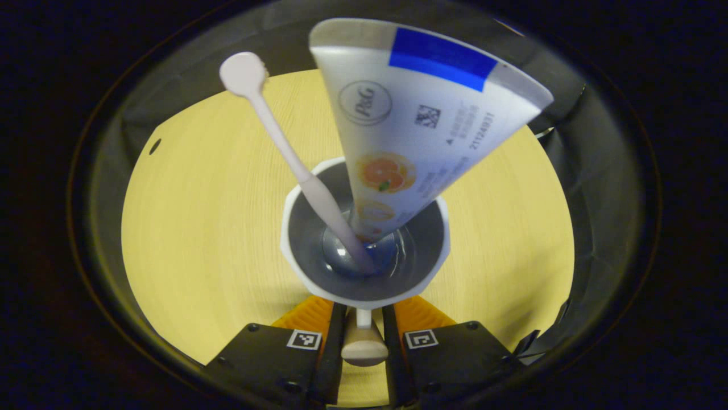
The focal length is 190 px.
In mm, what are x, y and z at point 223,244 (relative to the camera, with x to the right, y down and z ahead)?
(-180, 49, 179)

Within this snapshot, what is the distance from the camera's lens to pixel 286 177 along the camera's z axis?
0.21 metres

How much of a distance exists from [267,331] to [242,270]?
14.6cm

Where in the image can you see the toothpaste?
(414, 125)

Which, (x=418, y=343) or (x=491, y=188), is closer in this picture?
(x=418, y=343)

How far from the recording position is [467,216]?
221 millimetres

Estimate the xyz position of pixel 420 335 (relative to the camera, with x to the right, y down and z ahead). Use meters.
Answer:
(0.028, 0.071, 0.067)

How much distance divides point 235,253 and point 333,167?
0.19 metres

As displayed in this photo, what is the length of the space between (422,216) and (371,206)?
5.1 centimetres

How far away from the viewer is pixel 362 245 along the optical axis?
0.380ft

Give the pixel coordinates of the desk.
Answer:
[198, 228]

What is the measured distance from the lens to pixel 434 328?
0.07 m

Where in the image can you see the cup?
(365, 242)

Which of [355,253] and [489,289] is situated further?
[489,289]

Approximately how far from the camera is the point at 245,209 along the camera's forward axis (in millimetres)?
196

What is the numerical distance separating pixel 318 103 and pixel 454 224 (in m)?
0.30

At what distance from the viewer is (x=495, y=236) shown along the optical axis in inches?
8.53

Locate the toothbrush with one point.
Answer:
(290, 154)

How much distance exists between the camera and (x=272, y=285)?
0.17m

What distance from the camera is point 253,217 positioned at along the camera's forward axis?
194mm
